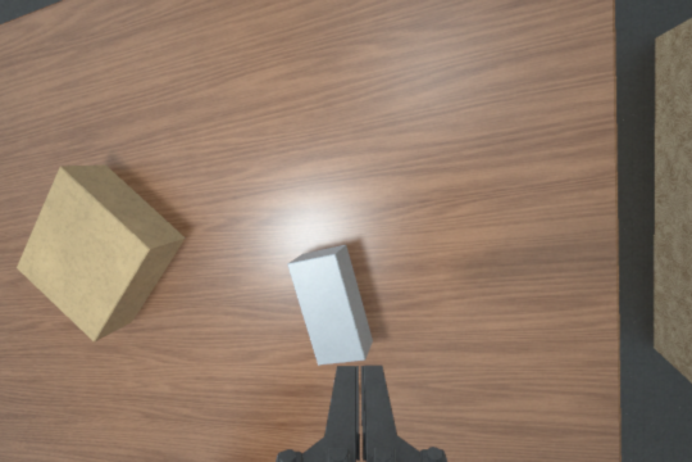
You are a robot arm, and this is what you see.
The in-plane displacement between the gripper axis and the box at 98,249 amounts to 19.2 centimetres to the left and 2.9 centimetres up.
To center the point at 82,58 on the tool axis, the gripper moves 21.2 centimetres to the left and 17.0 centimetres up.
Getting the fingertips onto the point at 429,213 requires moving 4.6 centimetres to the right, 6.0 centimetres up and 8.4 centimetres forward.
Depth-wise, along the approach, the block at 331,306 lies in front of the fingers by 7.5 centimetres.
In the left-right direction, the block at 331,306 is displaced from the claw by 1.8 centimetres to the left.
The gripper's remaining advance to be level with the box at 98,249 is 10.9 centimetres.
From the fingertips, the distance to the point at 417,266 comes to 9.8 centimetres.
